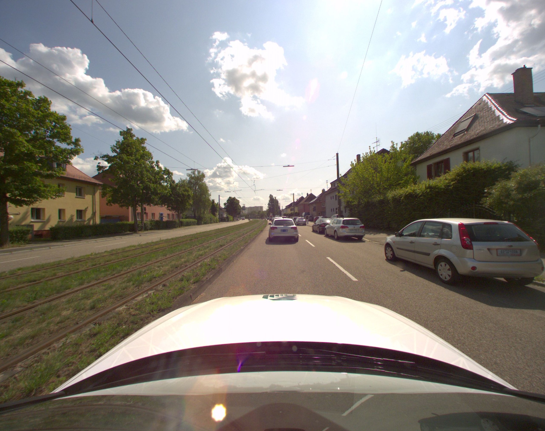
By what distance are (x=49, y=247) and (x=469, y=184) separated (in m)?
28.2

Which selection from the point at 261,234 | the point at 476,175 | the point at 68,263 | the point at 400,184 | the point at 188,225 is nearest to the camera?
the point at 68,263

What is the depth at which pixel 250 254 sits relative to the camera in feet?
27.6

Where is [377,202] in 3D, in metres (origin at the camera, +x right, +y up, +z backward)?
(9.81, 1.20, -19.22)

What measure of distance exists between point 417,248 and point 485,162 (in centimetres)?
1283

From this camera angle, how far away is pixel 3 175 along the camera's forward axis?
14.3 meters

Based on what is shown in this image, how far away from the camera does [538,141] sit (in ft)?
41.6

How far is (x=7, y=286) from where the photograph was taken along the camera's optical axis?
429 centimetres

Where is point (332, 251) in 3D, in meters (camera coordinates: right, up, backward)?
(2.60, -1.55, -8.92)

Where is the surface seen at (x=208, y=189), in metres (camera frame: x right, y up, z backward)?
(-19.78, 7.91, -64.15)

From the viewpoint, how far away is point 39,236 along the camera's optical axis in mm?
21790

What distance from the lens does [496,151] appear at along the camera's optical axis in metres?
13.9

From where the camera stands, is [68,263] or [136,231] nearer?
[68,263]

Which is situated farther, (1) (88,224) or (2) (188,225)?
(2) (188,225)

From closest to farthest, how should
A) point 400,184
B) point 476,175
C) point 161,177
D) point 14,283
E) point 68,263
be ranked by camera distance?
point 14,283
point 68,263
point 476,175
point 400,184
point 161,177

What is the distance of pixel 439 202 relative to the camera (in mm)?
12738

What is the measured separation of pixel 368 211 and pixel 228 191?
137 feet

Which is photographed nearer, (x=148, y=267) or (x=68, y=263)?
(x=148, y=267)

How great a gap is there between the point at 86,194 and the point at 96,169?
4.86 m

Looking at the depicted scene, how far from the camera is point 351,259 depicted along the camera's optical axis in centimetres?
729

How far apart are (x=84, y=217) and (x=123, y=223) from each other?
14.0 ft

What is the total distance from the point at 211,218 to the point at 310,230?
171ft

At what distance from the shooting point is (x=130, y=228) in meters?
30.5
